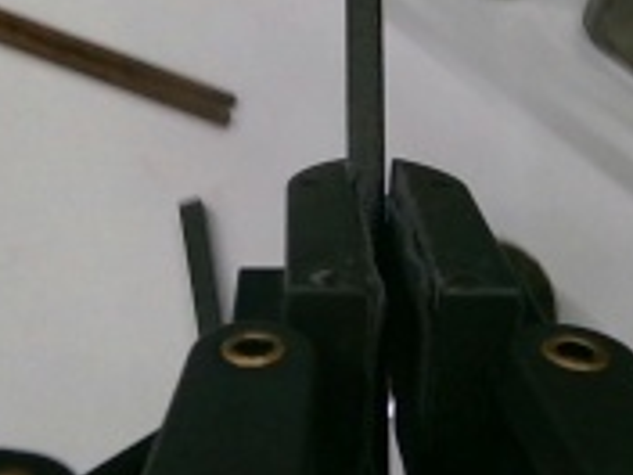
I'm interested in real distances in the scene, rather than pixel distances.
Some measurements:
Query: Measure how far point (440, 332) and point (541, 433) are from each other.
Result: 1.3cm
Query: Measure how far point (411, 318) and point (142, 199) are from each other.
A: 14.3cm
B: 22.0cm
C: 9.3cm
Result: A
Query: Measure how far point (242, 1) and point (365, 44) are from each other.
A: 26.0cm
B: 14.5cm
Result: B
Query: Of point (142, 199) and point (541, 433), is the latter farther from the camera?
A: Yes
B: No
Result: B
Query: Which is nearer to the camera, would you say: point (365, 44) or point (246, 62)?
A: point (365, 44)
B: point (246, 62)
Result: A
